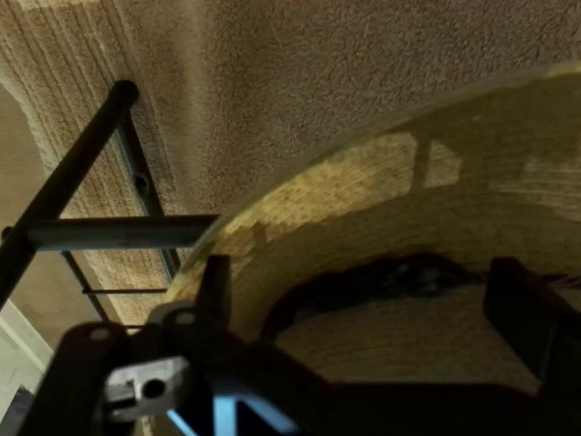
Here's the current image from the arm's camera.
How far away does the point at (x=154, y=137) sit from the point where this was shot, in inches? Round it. 13
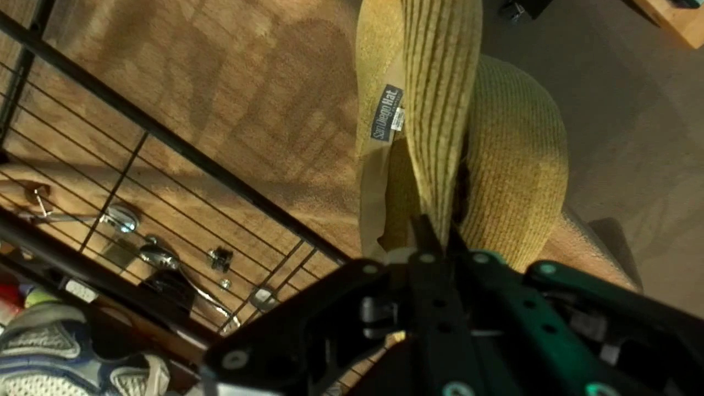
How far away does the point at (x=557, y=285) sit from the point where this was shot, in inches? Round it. 4
